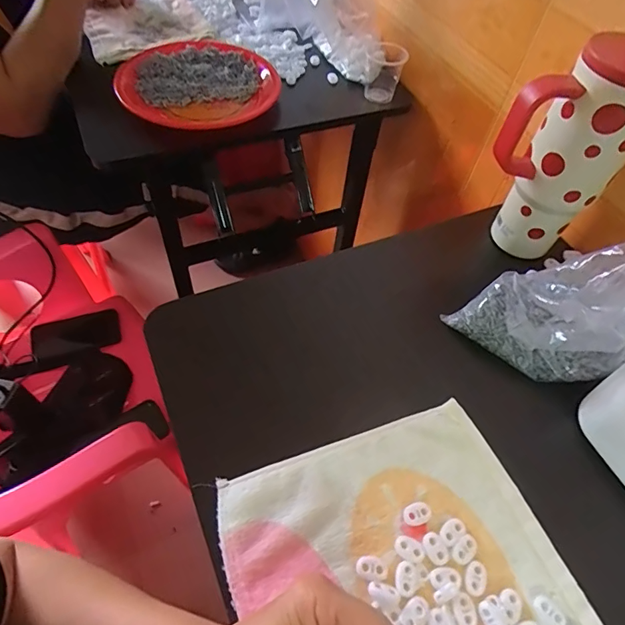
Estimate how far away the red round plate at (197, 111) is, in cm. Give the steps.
Edge pixels: (112, 84), (281, 84)
True size across the view ≈ 25.8 cm
Size in the image = 281 - 112 = 169 px
Focal length ≈ 440 px
Distance = focal length · true size / size in the image = 440 · 25.8 / 169 = 67.2 cm
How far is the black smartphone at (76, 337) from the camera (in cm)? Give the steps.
Edge pixels: (30, 345), (120, 325)
True size across the view ≈ 19.0 cm
Size in the image = √((120 - 30)² + (345 - 325)²) = 92 px
Distance = focal length · true size / size in the image = 440 · 19.0 / 92 = 90.9 cm
